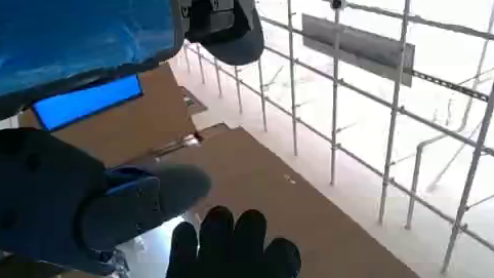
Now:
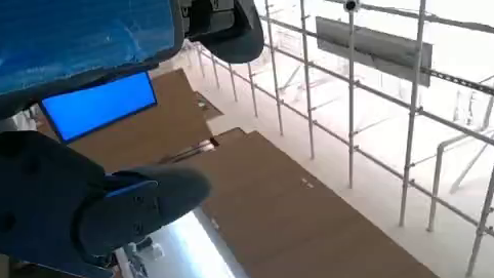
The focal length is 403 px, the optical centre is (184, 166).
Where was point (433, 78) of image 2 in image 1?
[414, 78]
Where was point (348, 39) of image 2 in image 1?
[334, 37]
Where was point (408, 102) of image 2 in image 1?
[390, 101]
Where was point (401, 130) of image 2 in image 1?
[382, 129]
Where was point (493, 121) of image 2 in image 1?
[471, 122]
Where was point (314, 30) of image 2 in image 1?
[300, 27]
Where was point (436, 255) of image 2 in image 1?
[413, 252]
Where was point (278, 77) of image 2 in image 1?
[263, 74]
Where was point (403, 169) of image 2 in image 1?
[383, 168]
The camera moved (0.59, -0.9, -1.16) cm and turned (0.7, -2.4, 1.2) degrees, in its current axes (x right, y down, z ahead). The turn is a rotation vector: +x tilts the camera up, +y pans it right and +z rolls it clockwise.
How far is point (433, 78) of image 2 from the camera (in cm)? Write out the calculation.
Match in image 1: (414, 78)
Lens distortion: small
Without the rotation = (414, 78) rotated by (-0.7, 2.4, -1.2) degrees = (434, 76)
Shift in y = 76 - 78 = -2 px, too small to triangulate
Depth by eye ~ 256.4 cm
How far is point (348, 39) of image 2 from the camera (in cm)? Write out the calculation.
Match in image 1: (334, 37)
Lens distortion: small
Without the rotation = (334, 37) rotated by (-0.7, 2.4, -1.2) degrees = (350, 37)
Shift in x = 350 - 348 = 2 px, too small to triangulate
Depth by eye ~ 305.4 cm
